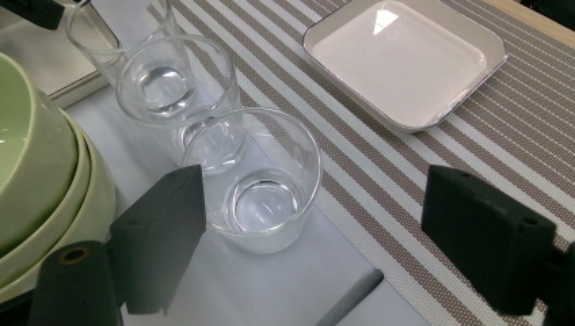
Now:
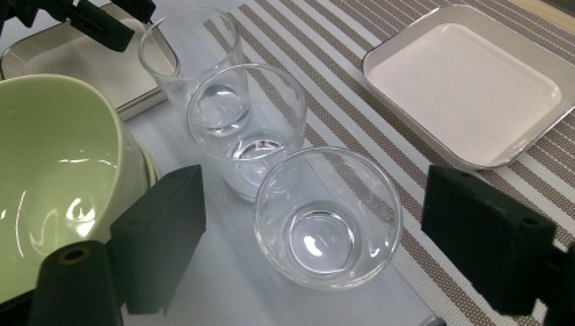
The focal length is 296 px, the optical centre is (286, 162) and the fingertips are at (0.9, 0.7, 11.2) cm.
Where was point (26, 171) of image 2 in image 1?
out of view
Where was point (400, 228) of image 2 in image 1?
[321, 171]
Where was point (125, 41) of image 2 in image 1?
[56, 18]
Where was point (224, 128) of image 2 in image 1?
[169, 109]
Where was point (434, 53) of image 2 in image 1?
[373, 28]
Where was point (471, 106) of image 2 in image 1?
[406, 75]
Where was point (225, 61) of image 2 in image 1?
[158, 32]
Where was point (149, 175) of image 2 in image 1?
[78, 148]
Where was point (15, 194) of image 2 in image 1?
out of view
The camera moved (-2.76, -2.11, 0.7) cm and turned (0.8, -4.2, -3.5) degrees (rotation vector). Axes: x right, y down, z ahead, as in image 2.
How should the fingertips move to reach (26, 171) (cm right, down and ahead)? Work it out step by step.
In image 1: out of view, so can't triangulate
Depth by eye ≈ 18.5 cm
Right of the camera ≈ -16.5 cm
Down from the camera ≈ 0.6 cm
Offset = (right, down, depth) - fingertips = (-16.5, 0.6, 18.5) - (0.9, 0.7, 11.2) = (-17.4, -0.1, 7.3) cm
Between the fingers? no
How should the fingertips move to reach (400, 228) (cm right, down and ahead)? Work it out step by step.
In image 1: (321, 171)
Lens distortion: small
Corrected for the turn = (321, 171) rotated by (-0.8, 4.2, 3.5) degrees = (342, 178)
Disparity in x = 342 - 400 = -58 px
Pixels from centre = 342 - 286 = 56 px
Depth = (focal length × move right - pixels from centre × move ahead) / disparity = (296 × (-2.76) - 56 × 0.7) / (-58) = (-816.96 - 39.2) / (-58) = -856.16 / (-58) = 14.8 cm
Right of the camera = (x - centre x) × depth / focal length = (400 - 286) × 14.8 / 296 = 5.7 cm
Down from the camera = (y - centre y) × depth / focal length = (228 - 162) × 14.8 / 296 = 3.3 cm
Offset = (right, down, depth) - fingertips = (5.7, 3.3, 14.8) - (0.9, 0.7, 11.2) = (4.8, 2.6, 3.6) cm
Between the fingers? no
